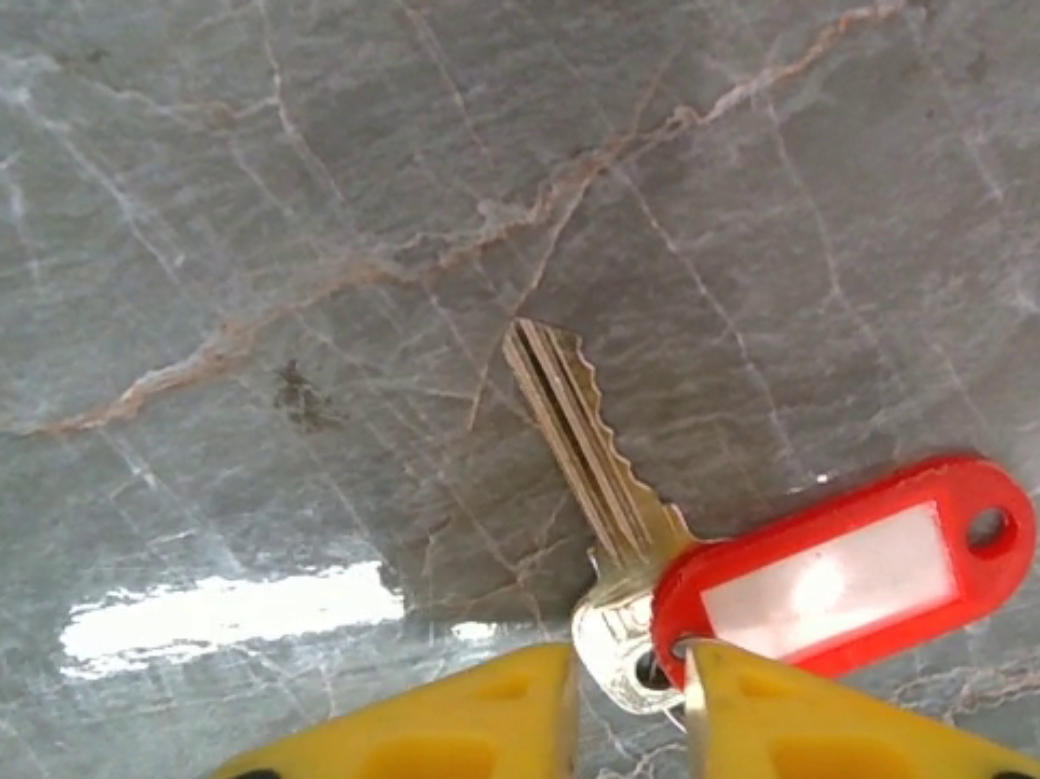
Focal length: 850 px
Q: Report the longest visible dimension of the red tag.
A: about 4.9cm
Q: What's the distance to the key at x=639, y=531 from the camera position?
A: about 10.1cm
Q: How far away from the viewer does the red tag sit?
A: about 10.2cm
